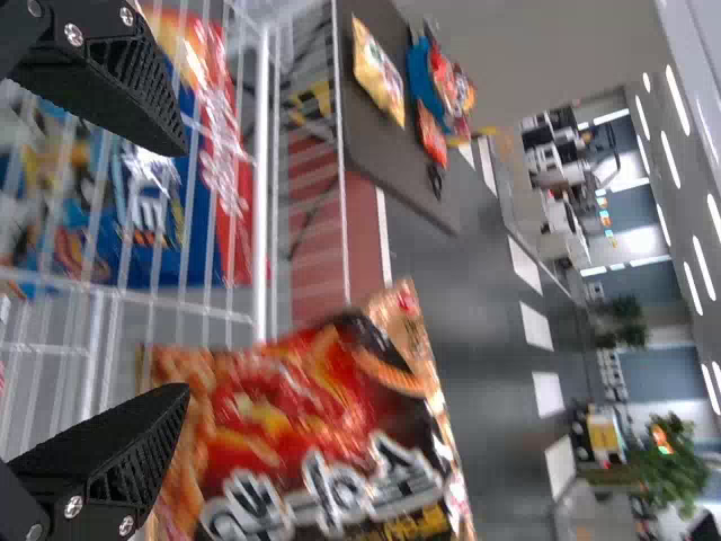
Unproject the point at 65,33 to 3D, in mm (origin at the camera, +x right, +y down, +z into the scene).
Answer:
(-69, -54, 101)

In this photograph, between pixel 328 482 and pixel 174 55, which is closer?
pixel 328 482

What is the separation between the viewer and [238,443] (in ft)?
0.84

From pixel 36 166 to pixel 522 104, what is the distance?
2.15 meters

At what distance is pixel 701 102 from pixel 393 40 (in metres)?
1.33

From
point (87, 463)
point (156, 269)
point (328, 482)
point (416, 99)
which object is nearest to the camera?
point (87, 463)

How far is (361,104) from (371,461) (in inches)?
38.94

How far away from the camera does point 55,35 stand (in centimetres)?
9.8

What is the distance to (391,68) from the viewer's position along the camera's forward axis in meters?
1.19

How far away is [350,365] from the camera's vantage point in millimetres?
274

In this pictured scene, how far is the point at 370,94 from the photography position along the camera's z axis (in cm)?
112.6

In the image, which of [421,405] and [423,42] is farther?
[423,42]

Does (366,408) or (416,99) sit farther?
(416,99)

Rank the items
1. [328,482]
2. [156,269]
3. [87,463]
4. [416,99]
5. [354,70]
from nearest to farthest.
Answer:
[87,463] → [328,482] → [156,269] → [354,70] → [416,99]

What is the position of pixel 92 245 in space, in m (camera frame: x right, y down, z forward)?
(-0.228, -0.019, 0.369)

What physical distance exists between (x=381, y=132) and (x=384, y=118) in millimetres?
53

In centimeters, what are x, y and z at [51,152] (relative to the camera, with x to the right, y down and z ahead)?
(-28.0, -10.3, 39.2)

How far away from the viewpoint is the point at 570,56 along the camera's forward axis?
1875mm

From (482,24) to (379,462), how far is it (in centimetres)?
192.8

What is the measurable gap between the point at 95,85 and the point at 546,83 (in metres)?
2.24

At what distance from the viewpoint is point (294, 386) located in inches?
10.68

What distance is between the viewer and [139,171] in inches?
15.16

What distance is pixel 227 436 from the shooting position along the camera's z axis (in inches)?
10.23
